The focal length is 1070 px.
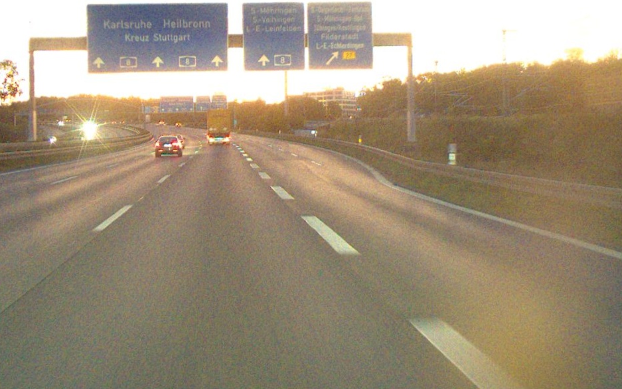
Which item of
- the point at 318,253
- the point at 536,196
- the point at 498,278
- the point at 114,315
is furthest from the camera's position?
the point at 536,196

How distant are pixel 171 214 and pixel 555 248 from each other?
875cm

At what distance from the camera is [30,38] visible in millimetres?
67151

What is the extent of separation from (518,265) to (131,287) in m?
4.94

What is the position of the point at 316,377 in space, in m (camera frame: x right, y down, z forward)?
(0.04, 1.12, 7.00)

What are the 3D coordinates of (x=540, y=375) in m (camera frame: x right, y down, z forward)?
(1.51, 1.13, 7.24)

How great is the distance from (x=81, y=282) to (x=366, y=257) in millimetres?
4117

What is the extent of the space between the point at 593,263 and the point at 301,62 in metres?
55.5

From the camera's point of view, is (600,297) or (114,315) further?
(600,297)

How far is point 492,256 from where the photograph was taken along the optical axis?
14.3 meters

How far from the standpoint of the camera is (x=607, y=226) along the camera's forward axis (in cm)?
1764

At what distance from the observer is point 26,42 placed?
6703cm

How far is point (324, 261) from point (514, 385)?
6694 millimetres

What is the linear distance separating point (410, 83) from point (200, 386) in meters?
63.6

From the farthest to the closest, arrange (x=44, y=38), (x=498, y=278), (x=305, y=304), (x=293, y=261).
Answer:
(x=44, y=38) > (x=293, y=261) > (x=498, y=278) > (x=305, y=304)

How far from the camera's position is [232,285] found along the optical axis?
37.2 feet

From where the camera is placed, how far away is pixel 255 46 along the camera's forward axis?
68.1 metres

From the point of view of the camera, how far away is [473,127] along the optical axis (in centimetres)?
7072

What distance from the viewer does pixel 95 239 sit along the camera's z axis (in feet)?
53.6

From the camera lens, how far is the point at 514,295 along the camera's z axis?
35.6ft

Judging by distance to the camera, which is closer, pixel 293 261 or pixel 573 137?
pixel 293 261

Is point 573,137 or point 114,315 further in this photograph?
point 573,137

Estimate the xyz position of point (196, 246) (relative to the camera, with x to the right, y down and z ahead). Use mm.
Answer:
(-1649, 705, 15309)
